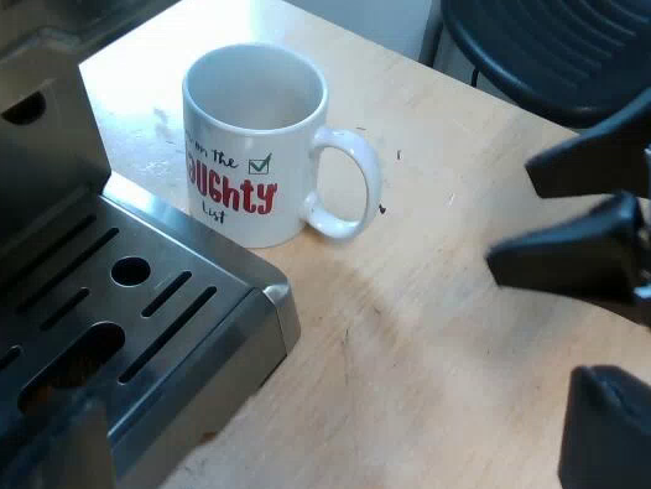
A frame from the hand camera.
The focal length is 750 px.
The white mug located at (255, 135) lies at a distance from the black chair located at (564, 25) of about 79 cm.
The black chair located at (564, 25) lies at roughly 105 cm from the camera.
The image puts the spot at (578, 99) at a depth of 94 cm.
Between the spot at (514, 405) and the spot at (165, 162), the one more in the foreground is the spot at (514, 405).
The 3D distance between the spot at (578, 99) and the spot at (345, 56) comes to 44 cm.
